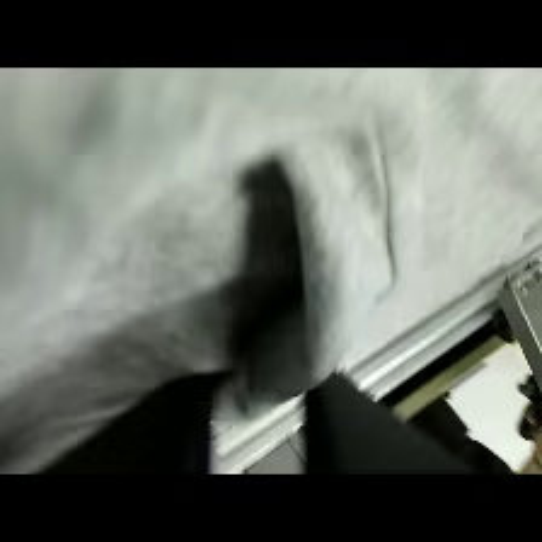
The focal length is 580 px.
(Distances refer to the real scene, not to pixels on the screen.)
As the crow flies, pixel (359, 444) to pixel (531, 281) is 31.3 cm.
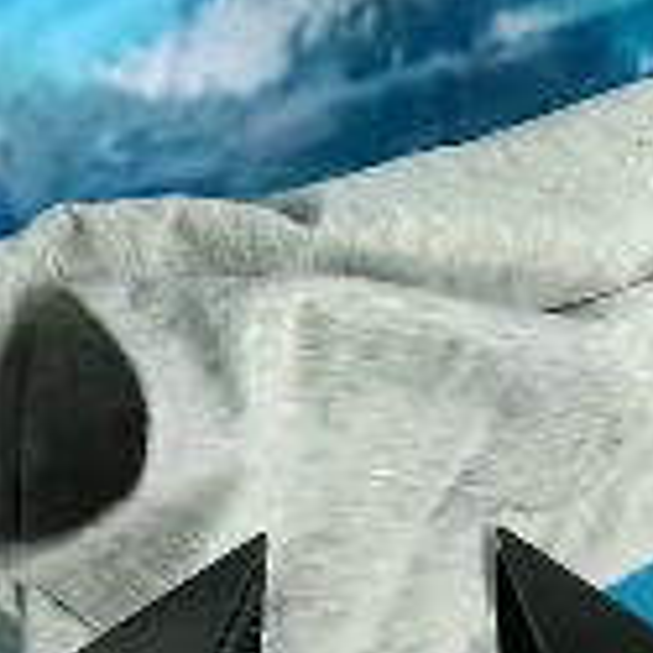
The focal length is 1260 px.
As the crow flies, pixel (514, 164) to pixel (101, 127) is 9.6 cm.
